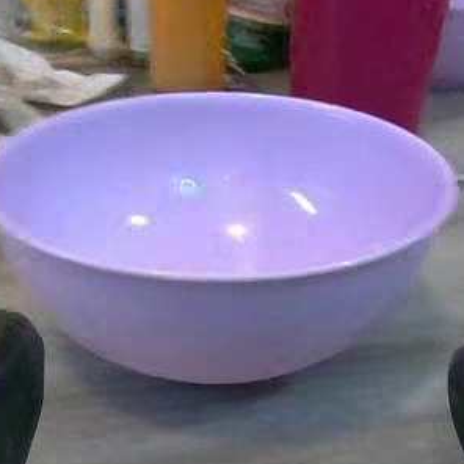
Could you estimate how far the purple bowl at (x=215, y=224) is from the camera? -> 23.9 centimeters
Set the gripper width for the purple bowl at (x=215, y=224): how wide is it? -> 10.5 centimeters
